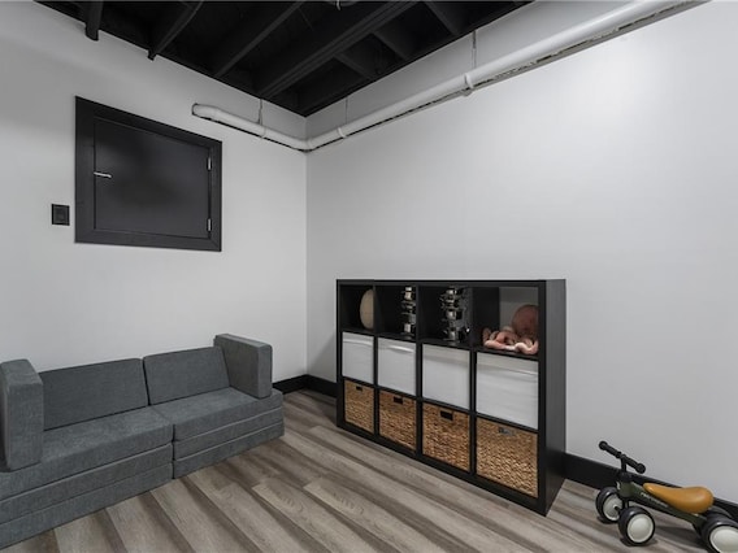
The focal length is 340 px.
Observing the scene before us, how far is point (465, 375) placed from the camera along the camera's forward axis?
2095 mm

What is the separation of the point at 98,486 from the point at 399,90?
11.3 feet

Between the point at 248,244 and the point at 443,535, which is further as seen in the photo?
the point at 248,244

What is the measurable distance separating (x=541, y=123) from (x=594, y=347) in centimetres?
145

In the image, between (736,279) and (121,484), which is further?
(121,484)

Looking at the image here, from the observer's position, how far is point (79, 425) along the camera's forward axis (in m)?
2.17

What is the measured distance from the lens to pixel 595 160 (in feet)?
6.44

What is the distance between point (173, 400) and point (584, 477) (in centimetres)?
282

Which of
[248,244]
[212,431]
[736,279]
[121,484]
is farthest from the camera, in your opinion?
[248,244]

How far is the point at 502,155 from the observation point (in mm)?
2349

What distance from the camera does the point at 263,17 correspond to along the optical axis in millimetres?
2416

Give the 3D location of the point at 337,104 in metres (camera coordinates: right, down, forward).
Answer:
(-0.32, -1.79, 3.56)

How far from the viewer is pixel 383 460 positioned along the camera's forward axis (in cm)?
233

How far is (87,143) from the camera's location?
2.48 m

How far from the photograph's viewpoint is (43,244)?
7.60ft

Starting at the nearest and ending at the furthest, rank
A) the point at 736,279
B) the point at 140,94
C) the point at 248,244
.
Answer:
the point at 736,279 → the point at 140,94 → the point at 248,244

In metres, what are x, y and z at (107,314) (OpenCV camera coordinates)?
(-1.88, 0.28, 2.57)

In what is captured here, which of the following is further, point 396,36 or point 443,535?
point 396,36

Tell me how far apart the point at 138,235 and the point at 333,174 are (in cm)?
180

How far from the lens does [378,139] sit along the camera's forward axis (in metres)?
3.14

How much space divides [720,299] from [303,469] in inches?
99.0

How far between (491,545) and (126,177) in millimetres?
3291

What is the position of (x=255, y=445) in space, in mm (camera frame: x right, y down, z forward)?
(-819, 1238, 2536)
